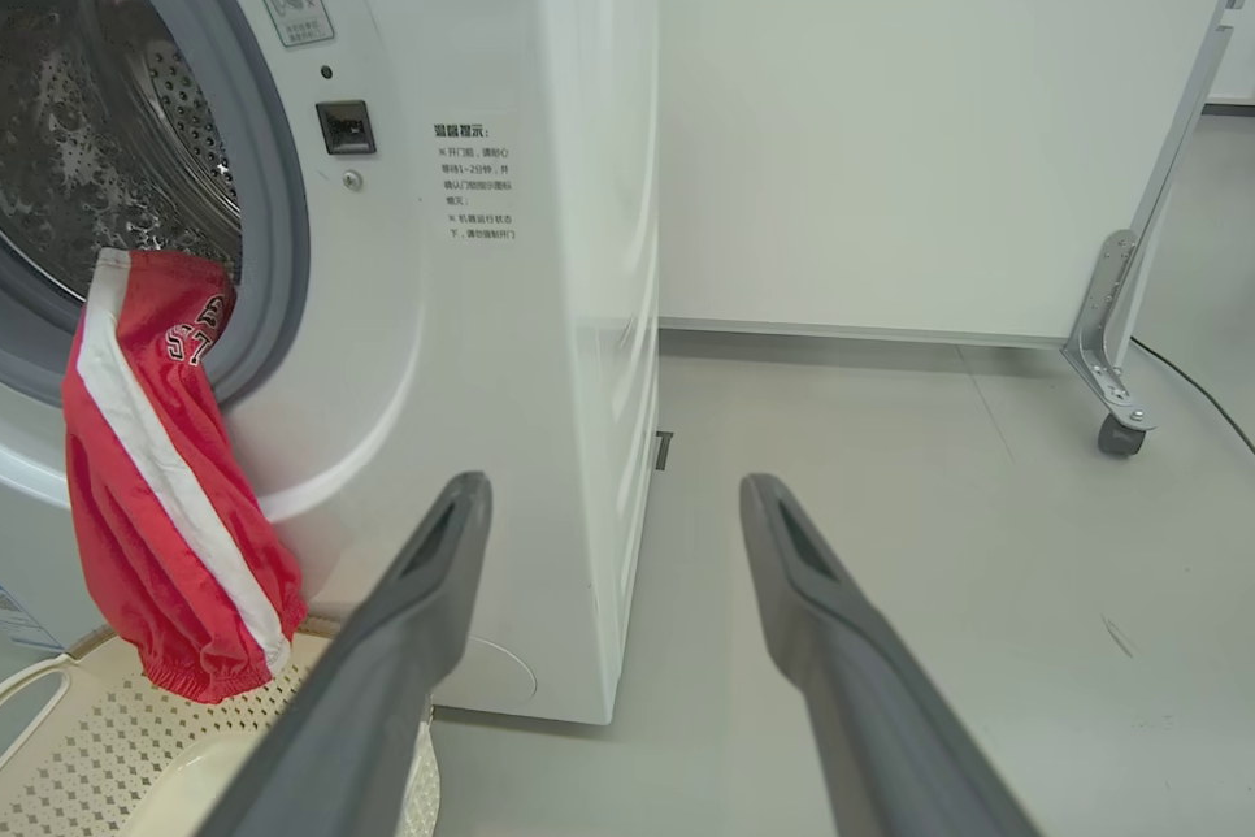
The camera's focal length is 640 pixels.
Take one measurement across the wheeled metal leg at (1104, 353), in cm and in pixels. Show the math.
Real size ≈ 25.1 cm
Endpoints: (1097, 264), (1113, 454)
Size in the image = √((1113 - 1097)² + (454 - 264)²) = 191 px
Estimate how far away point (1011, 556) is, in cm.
66.7
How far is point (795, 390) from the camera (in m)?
0.95
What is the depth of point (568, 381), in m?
0.31
